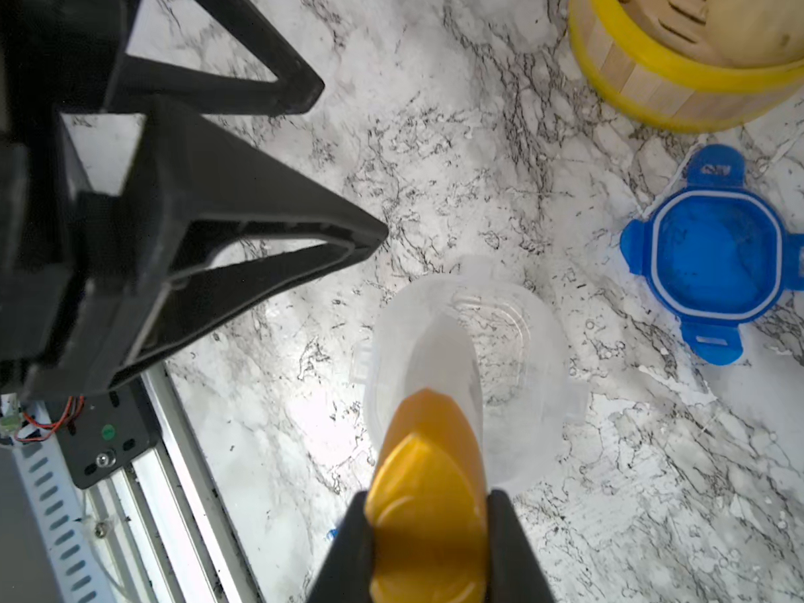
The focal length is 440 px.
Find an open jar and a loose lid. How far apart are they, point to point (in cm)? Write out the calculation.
Open jar: pixel (533, 350), depth ≈ 29.7 cm
Loose lid: pixel (719, 251), depth ≈ 28.7 cm
Gap in the image plane ≈ 13.3 cm
Depth gap = 29.7 − 28.7 = 1.0 cm
Straight-line distance = √(gap in the image plane² + depth gap²) = √(13.3² + 1.0²) = 13.3 cm
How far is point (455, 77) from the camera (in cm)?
32.8
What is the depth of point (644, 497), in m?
0.279
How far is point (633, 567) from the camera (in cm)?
27.5
